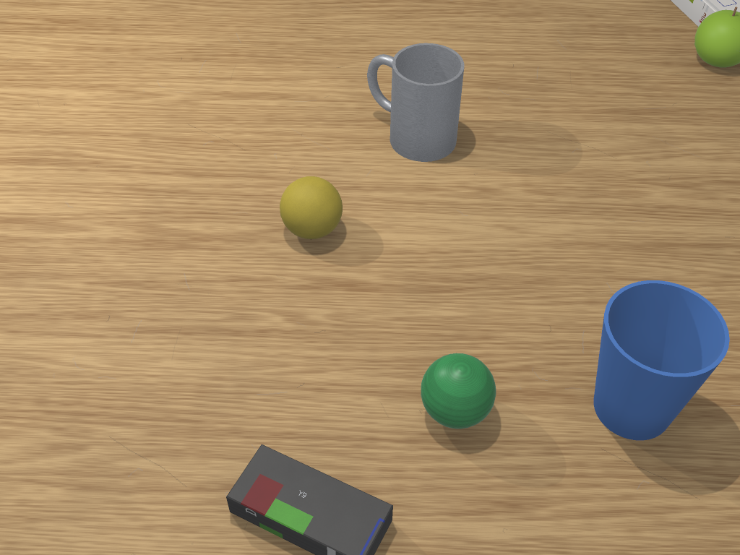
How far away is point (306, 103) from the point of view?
3.088ft

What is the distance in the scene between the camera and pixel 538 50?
3.312 ft

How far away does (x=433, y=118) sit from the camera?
840 millimetres

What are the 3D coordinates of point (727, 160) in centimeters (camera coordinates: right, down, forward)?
(36.0, -11.8, 88.6)

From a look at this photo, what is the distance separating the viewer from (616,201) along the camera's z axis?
84.6 cm

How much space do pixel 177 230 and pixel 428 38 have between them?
398 millimetres

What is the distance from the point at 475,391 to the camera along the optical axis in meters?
0.64

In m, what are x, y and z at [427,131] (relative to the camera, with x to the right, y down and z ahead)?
(0.056, -0.142, 0.852)

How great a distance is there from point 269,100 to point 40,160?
0.24 m

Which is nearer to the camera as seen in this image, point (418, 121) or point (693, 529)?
point (693, 529)

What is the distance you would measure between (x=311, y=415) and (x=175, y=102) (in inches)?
16.63

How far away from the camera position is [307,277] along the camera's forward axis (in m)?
0.78

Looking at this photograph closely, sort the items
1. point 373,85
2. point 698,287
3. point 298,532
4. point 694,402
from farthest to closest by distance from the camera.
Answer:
point 373,85
point 698,287
point 694,402
point 298,532

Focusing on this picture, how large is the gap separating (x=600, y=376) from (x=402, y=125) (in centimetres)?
33.4

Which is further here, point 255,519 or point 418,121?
point 418,121

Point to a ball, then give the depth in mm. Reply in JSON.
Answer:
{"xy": [458, 391], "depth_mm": 639}

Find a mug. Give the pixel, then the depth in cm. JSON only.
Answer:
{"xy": [421, 104], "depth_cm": 82.8}

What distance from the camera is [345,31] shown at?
1032 mm

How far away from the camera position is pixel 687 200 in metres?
0.85
